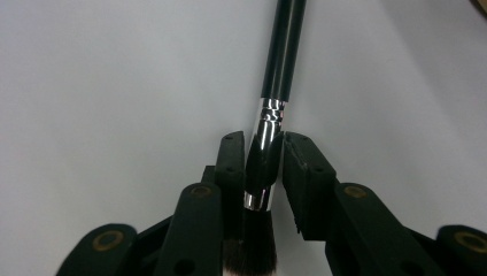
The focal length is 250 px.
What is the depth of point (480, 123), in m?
0.11
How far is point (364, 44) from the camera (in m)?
0.11
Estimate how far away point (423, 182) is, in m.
0.11
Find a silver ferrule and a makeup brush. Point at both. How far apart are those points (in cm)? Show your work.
Silver ferrule: pixel (257, 198), depth: about 8.9 cm
Makeup brush: pixel (249, 253), depth: about 8.5 cm
Offset in the image plane: about 1.8 cm
Depth offset = 8.9 - 8.5 = 0.4 cm
Total distance = sqrt(offset in the image plane^2 + depth offset^2) = sqrt(1.8^2 + 0.4^2) = 1.8 cm
